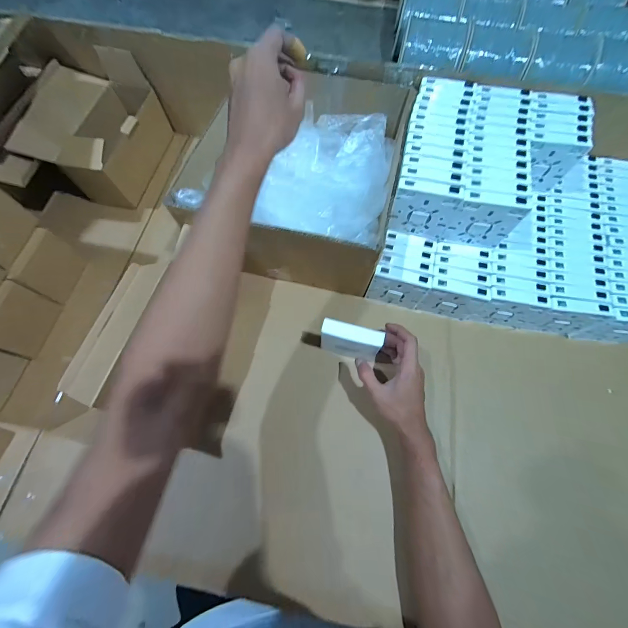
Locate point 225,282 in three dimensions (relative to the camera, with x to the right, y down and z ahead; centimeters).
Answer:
(-8.5, -3.0, 27.5)

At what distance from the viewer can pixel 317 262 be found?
0.478 m

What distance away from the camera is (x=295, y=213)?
1.503ft

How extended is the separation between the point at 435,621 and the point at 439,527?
0.089 metres

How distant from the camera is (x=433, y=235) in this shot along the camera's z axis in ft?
1.464

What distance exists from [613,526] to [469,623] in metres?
0.260

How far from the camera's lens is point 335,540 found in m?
0.377

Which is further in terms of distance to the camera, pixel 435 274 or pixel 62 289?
pixel 62 289

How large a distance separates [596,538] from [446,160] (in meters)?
0.561

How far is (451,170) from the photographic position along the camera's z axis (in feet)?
1.284

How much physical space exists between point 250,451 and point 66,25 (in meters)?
0.778

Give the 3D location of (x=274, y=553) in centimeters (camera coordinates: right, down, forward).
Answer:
(-5.1, 30.9, 37.1)

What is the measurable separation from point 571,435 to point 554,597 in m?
0.230

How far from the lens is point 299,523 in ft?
1.276

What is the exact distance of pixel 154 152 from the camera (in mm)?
588

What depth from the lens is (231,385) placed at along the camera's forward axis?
446 mm

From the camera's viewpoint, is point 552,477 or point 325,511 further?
point 552,477

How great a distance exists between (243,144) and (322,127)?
0.356m

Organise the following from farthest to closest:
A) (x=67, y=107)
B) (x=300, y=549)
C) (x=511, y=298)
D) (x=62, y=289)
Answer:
(x=67, y=107) → (x=62, y=289) → (x=511, y=298) → (x=300, y=549)

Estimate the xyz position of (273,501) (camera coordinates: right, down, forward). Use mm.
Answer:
(-56, 259, 398)

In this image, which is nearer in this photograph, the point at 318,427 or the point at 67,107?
the point at 318,427

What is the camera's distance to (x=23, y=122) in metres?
0.504

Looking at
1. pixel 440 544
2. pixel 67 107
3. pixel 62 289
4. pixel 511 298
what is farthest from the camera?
pixel 67 107
